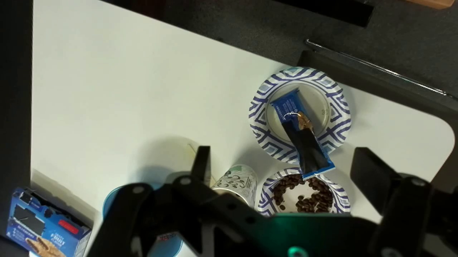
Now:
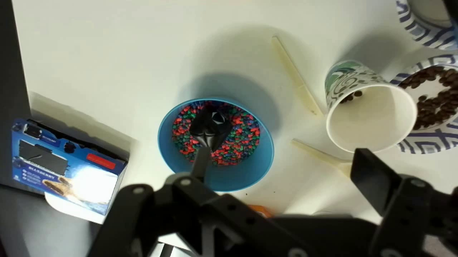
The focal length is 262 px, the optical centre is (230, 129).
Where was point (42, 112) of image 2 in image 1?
[38, 183]
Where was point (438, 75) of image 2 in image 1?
[306, 181]
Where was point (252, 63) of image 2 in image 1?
[176, 161]
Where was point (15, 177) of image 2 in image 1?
[7, 233]
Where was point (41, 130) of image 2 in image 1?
[31, 198]
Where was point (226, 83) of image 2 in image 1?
[159, 173]
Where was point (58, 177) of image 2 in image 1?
[37, 236]
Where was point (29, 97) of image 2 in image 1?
[31, 172]
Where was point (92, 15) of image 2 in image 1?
[76, 123]
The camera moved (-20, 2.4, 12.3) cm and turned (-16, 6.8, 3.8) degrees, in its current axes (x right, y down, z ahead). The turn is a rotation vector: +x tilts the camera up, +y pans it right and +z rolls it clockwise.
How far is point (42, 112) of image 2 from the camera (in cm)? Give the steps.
Match in image 1: (38, 183)
Lens distortion: small
With the camera's turn undone = (38, 183) rotated by (16, -6.8, -3.8) degrees = (-6, 125)
Shift in x = -6 − 42 = -48 px
Pixels from centre = -6 − 230 = -236 px
Depth = (focal length × move right − pixels from centre × move ahead) / shift = (262 × (-20) − (-236) × 12.3) / (-48) = (-5240 − (-2902.8)) / (-48) = -2337.2 / (-48) = 48.7 cm
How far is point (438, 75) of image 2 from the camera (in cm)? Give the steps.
Match in image 1: (306, 181)
Lens distortion: small
With the camera's turn undone = (306, 181) rotated by (16, -6.8, -3.8) degrees = (273, 103)
Shift in x = 273 − 438 = -165 px
Pixels from centre = 273 − 230 = 43 px
Depth = (focal length × move right − pixels from centre × move ahead) / shift = (262 × (-20) − 43 × 12.3) / (-165) = (-5240 − 528.9) / (-165) = -5768.9 / (-165) = 35.0 cm
